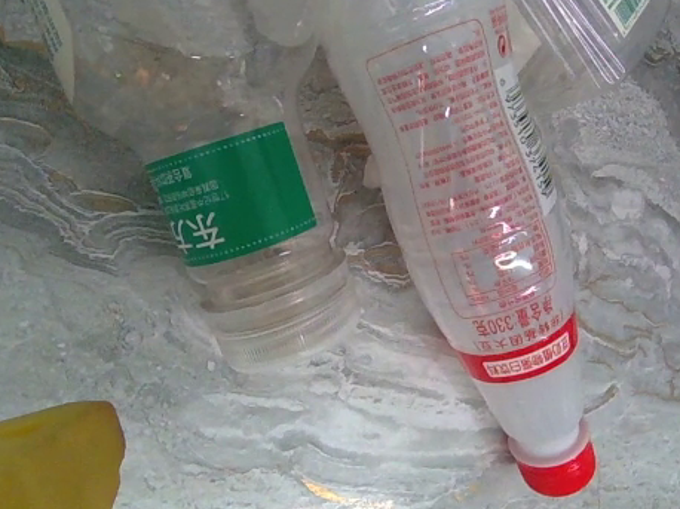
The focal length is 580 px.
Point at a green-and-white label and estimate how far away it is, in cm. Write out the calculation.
Location: (232, 193)
Edge pixels: (170, 218), (301, 174)
Size in pixels = sqrt((301 - 170)**2 + (218 - 174)**2) = 138 px
Real size ~ 3.3 cm
Depth = focal length * real size / size in pixels = 580 * 3.3 / 138 = 13.9 cm
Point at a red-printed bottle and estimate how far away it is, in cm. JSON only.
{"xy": [416, 40], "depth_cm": 15.3}
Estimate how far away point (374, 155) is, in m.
0.179
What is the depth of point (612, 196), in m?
0.275
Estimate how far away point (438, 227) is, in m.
0.171
